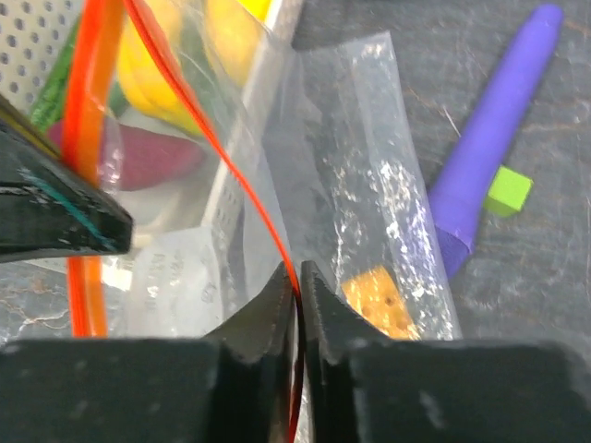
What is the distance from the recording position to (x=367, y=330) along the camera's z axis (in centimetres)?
8.4

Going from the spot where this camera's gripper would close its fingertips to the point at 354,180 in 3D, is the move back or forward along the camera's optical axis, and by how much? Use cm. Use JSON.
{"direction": "forward", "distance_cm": 16.0}

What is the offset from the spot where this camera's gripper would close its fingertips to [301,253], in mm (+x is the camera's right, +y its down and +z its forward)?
(4, 6, 147)

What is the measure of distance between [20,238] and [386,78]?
27.9 centimetres

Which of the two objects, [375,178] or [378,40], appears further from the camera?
[378,40]

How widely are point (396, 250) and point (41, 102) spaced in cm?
29.8

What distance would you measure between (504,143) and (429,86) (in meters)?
0.081

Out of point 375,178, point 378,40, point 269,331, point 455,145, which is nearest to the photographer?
point 269,331

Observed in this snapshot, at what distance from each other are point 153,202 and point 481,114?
0.810 ft

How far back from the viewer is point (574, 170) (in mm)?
297

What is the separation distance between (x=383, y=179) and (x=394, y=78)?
0.086 meters

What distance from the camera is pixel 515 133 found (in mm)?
307

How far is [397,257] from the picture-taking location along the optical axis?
28.6 cm

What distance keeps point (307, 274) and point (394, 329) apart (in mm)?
145

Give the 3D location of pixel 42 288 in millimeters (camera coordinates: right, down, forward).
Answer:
(-201, 53, 317)

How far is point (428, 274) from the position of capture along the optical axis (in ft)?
0.908

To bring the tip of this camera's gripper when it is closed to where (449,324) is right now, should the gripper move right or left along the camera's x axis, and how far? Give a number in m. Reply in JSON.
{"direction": "right", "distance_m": 0.106}

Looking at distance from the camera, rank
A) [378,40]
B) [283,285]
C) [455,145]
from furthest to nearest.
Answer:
[378,40] → [455,145] → [283,285]

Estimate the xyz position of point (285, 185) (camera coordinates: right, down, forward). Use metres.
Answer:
(-0.007, -0.027, 0.306)

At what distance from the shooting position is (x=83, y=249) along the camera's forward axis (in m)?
0.141

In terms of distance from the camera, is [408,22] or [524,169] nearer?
[524,169]

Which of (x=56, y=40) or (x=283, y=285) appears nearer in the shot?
(x=283, y=285)

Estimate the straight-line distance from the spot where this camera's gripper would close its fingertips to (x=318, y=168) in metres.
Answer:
0.176

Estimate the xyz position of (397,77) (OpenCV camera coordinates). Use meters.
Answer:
(0.083, -0.116, 0.321)

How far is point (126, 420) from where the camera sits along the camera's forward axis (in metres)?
0.030

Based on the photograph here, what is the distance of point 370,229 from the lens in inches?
11.74

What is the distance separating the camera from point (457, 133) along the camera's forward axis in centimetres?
31.1
